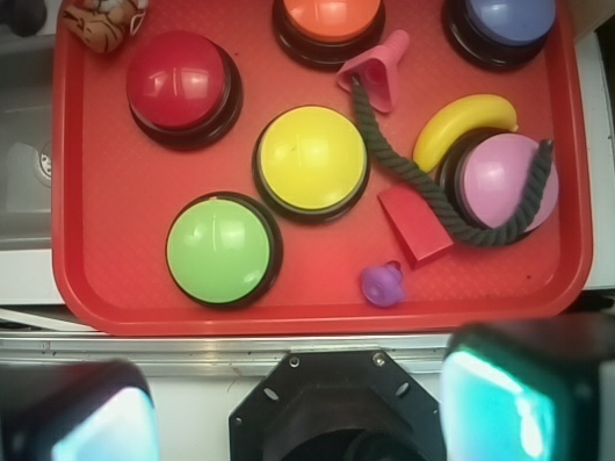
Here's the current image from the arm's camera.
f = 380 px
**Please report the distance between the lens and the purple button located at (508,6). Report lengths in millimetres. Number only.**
265

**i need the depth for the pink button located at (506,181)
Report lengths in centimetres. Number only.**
25.5

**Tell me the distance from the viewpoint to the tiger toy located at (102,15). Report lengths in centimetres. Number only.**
26.5

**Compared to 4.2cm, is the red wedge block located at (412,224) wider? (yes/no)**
No.

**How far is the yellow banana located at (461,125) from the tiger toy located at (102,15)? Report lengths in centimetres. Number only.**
27.3

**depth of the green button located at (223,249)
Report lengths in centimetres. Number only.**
25.7

